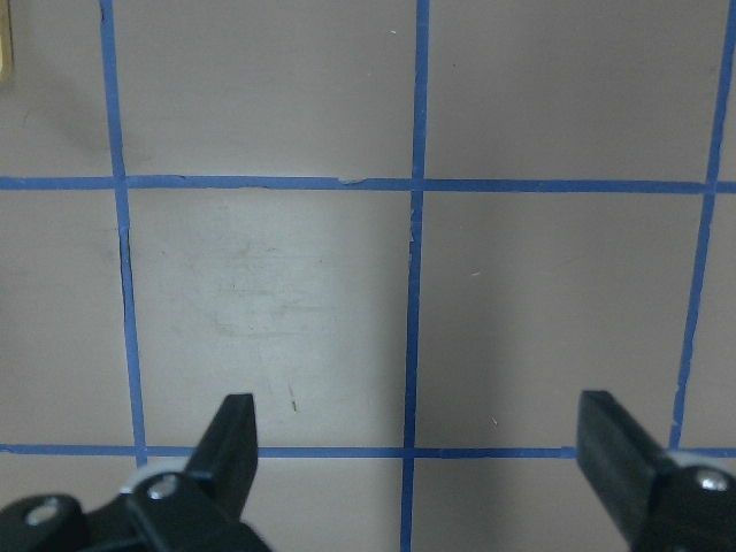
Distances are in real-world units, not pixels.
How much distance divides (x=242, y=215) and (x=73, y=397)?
222 millimetres

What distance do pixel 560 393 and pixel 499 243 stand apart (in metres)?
0.15

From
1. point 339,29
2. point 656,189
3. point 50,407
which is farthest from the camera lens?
point 50,407

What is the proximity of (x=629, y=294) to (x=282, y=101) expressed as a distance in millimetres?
329

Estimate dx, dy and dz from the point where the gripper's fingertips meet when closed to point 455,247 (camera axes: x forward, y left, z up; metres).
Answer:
(0.287, -0.054, 0.060)

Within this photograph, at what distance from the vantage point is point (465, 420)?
478 millimetres

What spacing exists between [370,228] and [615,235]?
20.3cm

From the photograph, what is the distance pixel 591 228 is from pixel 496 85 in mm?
140

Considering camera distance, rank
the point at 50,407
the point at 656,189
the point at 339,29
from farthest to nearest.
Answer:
the point at 50,407 > the point at 656,189 > the point at 339,29

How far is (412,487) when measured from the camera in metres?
0.49

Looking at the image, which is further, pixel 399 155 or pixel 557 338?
pixel 557 338

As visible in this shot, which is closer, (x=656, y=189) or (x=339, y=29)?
(x=339, y=29)

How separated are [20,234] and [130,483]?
23.8 cm

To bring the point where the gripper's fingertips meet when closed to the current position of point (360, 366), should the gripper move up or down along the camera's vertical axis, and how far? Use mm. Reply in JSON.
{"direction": "down", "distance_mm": 41}

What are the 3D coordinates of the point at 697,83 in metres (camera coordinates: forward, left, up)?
(0.422, -0.252, 0.150)

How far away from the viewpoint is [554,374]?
18.52 inches

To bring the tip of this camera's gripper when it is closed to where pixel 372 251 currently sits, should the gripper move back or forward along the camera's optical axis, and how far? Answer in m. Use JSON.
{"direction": "forward", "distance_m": 0.287}

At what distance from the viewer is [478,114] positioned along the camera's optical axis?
425 millimetres

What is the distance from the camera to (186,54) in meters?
0.41

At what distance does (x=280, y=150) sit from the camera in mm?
429

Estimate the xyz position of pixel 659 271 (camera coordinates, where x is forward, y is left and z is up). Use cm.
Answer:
(45.3, -23.8, 0.2)

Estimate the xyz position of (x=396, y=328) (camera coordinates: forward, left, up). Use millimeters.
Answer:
(460, -16, -46)

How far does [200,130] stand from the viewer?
1.395ft

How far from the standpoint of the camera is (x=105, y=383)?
46.7 centimetres

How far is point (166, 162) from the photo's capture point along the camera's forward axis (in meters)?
0.43

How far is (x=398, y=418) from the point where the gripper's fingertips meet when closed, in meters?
0.33

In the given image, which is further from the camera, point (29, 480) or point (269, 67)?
point (29, 480)
